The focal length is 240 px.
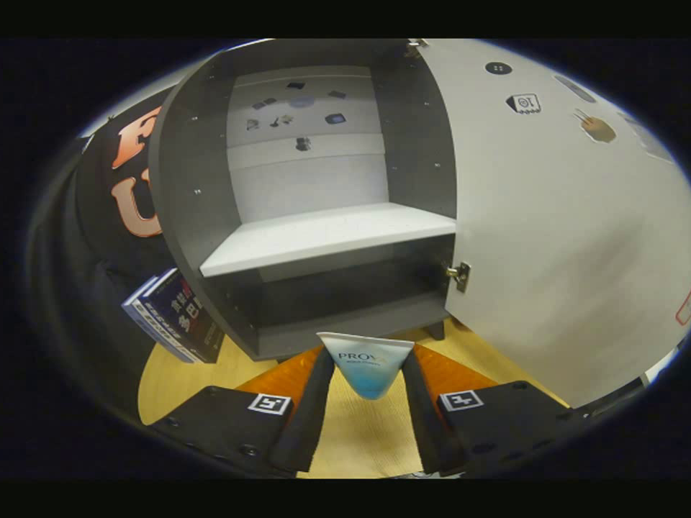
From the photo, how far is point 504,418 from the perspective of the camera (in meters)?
0.045

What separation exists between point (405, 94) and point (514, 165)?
0.306 metres

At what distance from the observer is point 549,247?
0.608 ft

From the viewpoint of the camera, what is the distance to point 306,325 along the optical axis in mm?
456

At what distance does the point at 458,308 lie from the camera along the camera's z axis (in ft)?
1.292

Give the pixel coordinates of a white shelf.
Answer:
[323,233]

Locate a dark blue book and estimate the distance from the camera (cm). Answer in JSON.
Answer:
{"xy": [176, 316], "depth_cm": 38.5}

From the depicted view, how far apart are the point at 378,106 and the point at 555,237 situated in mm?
559

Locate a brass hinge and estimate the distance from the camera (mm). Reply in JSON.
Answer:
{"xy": [458, 276], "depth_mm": 370}

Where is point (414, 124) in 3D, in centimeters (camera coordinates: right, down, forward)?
(12.4, -29.8, 37.0)

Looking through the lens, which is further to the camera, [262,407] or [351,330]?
[351,330]

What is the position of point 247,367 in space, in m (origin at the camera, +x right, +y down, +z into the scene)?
(-0.228, 0.275, 0.449)

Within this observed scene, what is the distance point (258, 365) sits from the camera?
452 millimetres

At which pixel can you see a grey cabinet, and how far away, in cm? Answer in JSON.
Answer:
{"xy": [188, 188], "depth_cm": 26.2}

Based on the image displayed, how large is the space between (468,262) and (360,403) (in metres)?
0.320

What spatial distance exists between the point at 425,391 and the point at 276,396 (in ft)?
0.204

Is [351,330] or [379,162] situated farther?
[379,162]

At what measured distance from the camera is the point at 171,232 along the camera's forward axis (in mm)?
214

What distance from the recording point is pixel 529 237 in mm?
211

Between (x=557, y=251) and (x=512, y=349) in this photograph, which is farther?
(x=512, y=349)

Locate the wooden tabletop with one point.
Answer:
(360, 439)

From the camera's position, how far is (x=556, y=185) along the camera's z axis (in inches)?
6.01
